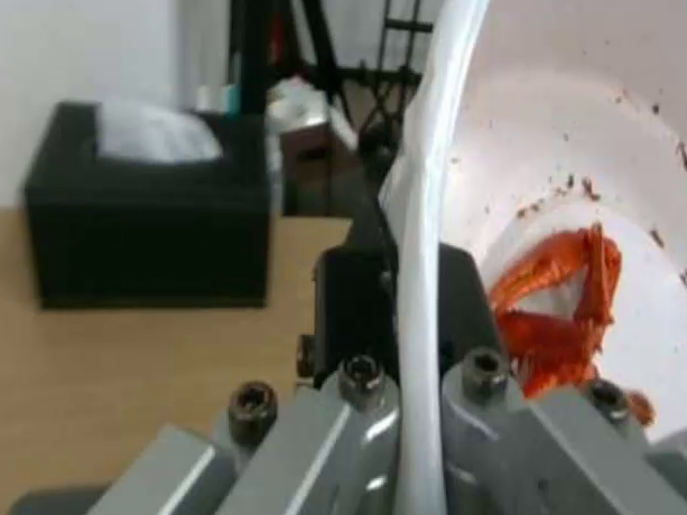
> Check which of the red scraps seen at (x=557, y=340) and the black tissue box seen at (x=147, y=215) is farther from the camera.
The black tissue box is further away.
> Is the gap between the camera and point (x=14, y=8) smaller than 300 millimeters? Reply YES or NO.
NO
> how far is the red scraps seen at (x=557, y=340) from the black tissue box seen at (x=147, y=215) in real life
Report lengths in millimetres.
About 345 millimeters.
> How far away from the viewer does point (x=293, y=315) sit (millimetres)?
I'd say 522 millimeters.
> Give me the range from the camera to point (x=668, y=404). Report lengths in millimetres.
Close to 211 millimeters.
